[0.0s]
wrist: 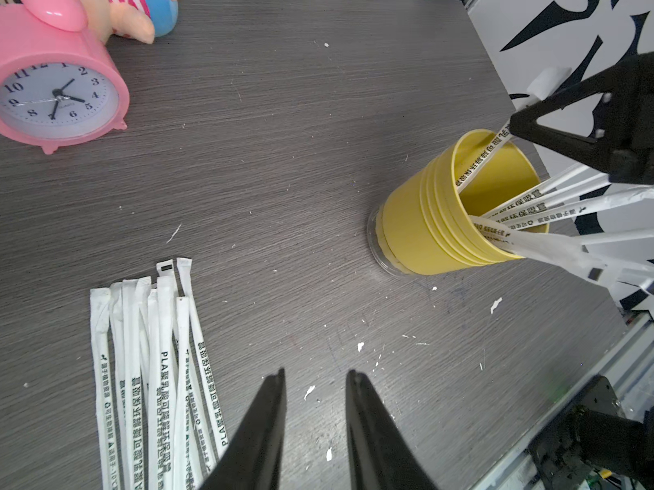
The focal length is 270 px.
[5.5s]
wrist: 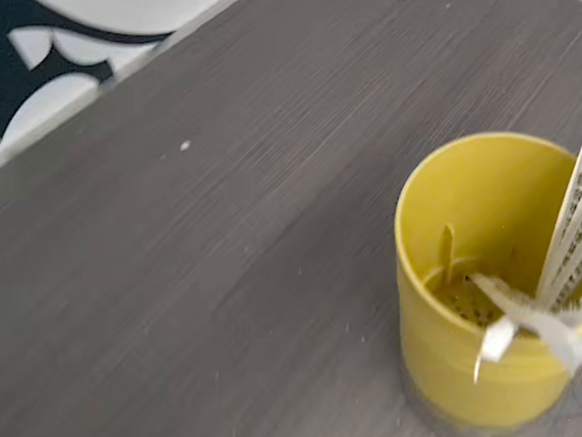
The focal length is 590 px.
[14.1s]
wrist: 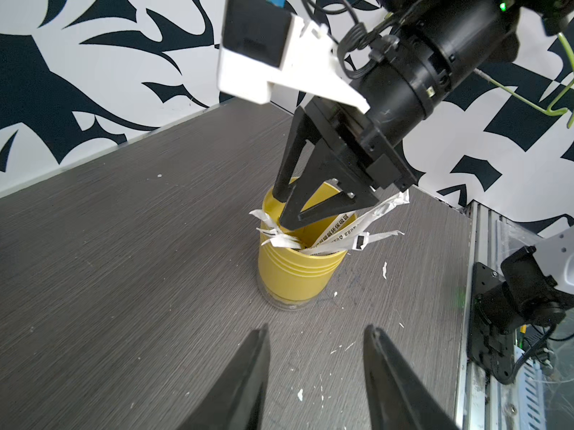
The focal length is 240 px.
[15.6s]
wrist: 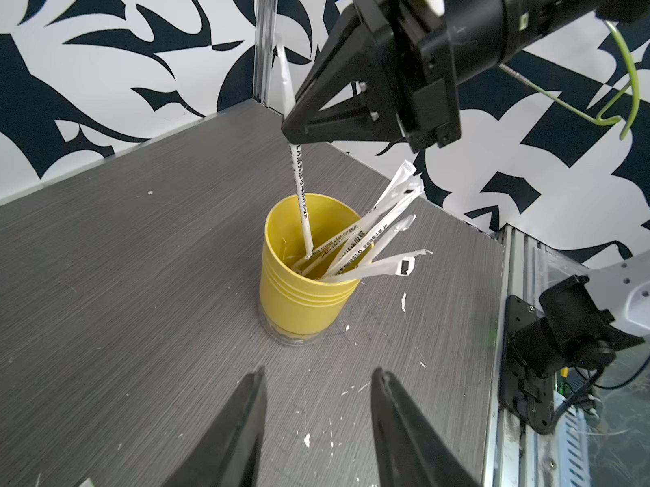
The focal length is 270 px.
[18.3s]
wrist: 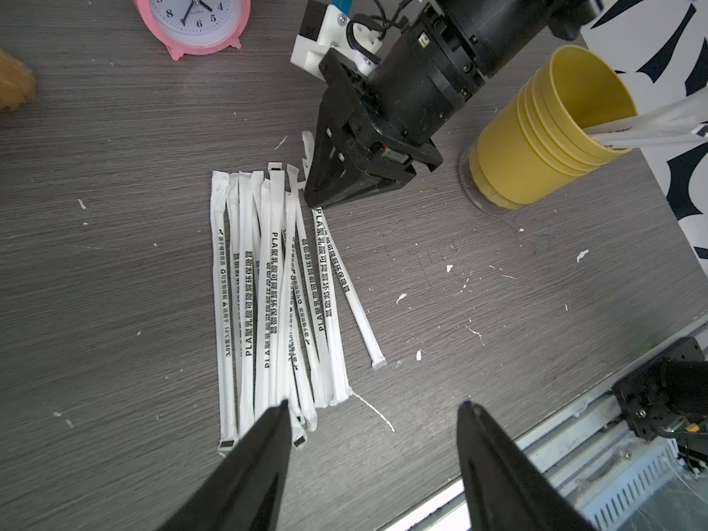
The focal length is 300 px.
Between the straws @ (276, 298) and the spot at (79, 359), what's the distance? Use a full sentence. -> The real-world distance between the straws @ (276, 298) and the spot at (79, 359) is approximately 151 millimeters.
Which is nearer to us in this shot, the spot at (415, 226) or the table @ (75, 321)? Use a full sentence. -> Between the table @ (75, 321) and the spot at (415, 226), the nearer to the camera turns out to be the table @ (75, 321).
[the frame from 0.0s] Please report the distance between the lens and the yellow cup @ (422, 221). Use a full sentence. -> The yellow cup @ (422, 221) sits 264 millimeters from the camera.
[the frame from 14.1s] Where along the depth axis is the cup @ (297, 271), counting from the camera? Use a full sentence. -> The cup @ (297, 271) has a depth from the camera of 268 millimeters.
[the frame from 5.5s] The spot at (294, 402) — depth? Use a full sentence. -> From where the picture was taken, the spot at (294, 402) is about 401 millimeters away.
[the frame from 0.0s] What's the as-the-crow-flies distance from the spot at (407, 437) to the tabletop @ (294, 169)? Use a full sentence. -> A string stretched from the spot at (407, 437) to the tabletop @ (294, 169) would measure 329 millimeters.
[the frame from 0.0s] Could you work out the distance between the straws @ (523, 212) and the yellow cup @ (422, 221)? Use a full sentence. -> The actual distance between the straws @ (523, 212) and the yellow cup @ (422, 221) is close to 96 millimeters.
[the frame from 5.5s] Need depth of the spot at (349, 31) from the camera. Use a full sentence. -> The image puts the spot at (349, 31) at a depth of 620 millimeters.
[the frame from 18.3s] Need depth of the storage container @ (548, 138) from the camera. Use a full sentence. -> The storage container @ (548, 138) lies at roughly 268 millimeters from the camera.
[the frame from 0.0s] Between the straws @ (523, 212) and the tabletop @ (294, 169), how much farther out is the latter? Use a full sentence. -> The additional distance from the camera to the tabletop @ (294, 169), beyond the straws @ (523, 212), is 84 millimeters.
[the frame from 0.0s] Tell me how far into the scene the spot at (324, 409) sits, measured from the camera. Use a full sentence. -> Seen from the camera, the spot at (324, 409) lies at a depth of 298 millimeters.
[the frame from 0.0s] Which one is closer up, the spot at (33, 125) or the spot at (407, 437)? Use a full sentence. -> Looking at the spot at (33, 125) and the spot at (407, 437), what sits nearer the lens is the spot at (33, 125).
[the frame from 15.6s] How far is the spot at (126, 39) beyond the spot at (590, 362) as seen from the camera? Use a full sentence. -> With the spot at (590, 362) set to zero depth, the spot at (126, 39) sits at 68 millimeters.
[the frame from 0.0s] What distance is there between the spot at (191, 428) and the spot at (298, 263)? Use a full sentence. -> The spot at (298, 263) lies at a distance from the spot at (191, 428) of about 179 millimeters.
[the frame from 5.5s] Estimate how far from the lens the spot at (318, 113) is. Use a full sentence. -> The spot at (318, 113) sits 556 millimeters from the camera.
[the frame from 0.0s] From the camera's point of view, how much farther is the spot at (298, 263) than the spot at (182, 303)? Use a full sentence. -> The distance from the camera to the spot at (298, 263) exceeds that to the spot at (182, 303) by 67 millimeters.
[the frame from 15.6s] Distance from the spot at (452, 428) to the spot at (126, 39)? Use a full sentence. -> The distance of the spot at (126, 39) from the spot at (452, 428) is about 730 millimeters.
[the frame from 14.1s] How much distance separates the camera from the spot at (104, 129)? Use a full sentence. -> The scene depth at the spot at (104, 129) is 503 millimeters.
